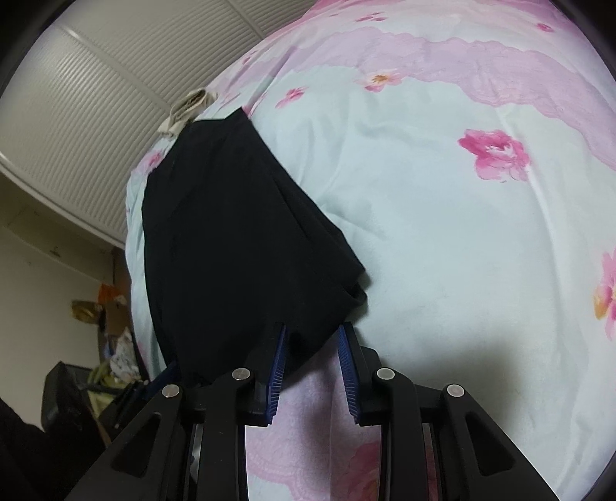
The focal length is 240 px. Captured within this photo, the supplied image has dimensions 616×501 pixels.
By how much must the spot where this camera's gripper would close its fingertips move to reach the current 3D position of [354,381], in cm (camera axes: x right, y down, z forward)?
(1.4, 0.8, -5.2)

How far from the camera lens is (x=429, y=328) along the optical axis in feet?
0.38

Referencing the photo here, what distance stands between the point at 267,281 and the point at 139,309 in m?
0.23

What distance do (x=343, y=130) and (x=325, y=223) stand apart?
0.12 meters

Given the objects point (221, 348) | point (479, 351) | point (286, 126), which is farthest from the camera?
point (286, 126)

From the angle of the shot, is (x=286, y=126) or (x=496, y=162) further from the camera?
(x=286, y=126)

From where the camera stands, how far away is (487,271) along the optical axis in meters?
0.11

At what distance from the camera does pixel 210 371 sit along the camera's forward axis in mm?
159

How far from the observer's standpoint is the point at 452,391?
61 millimetres

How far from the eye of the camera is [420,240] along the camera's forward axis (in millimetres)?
136

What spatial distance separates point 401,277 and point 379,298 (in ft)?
0.06

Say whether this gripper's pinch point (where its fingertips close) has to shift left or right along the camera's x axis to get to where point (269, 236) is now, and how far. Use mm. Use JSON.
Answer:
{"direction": "left", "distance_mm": 33}

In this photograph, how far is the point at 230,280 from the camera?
18.2 cm

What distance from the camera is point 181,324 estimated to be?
19.0 centimetres

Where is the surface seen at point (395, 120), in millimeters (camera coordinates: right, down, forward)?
(79, -133, 184)

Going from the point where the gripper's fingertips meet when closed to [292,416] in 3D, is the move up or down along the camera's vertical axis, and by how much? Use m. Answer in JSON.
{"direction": "down", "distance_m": 0.075}

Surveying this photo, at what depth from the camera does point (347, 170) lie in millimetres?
185

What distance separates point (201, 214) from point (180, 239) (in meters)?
0.04

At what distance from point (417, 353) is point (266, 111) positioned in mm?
330

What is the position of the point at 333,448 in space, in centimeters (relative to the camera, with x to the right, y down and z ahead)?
(1.4, 12.4, 11.9)

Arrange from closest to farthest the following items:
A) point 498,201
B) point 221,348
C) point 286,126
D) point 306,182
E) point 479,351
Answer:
point 479,351 → point 498,201 → point 221,348 → point 306,182 → point 286,126

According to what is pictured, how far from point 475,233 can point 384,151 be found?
0.10m

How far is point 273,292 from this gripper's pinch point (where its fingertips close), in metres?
0.04

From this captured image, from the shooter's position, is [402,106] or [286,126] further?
[286,126]

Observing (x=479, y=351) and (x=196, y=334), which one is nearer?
(x=479, y=351)

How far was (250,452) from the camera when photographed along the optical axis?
13.5 cm

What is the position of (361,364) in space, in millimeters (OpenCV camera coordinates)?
(20, 41, 85)
